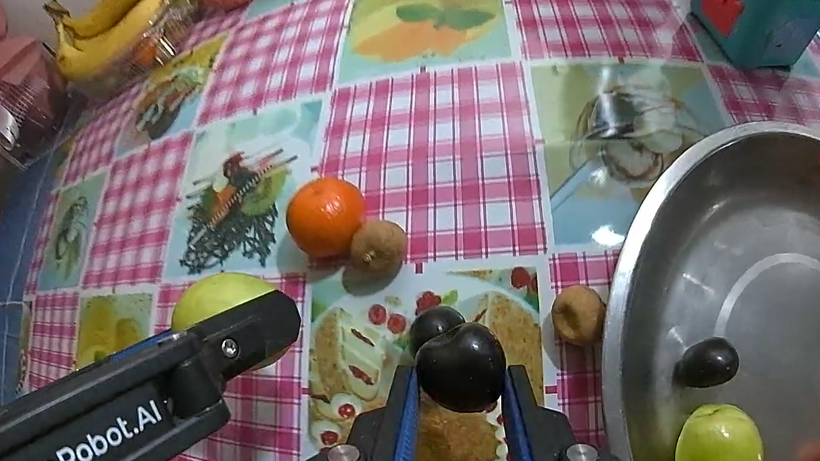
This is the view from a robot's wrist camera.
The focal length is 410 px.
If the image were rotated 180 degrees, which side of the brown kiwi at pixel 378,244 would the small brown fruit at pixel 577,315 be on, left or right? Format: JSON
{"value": "left"}

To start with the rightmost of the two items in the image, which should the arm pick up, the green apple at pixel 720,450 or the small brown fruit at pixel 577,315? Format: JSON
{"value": "the green apple"}

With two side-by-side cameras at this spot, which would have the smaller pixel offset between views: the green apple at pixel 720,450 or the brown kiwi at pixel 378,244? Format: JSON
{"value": "the brown kiwi"}

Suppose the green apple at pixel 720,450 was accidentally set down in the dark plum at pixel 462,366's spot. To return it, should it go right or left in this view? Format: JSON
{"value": "right"}

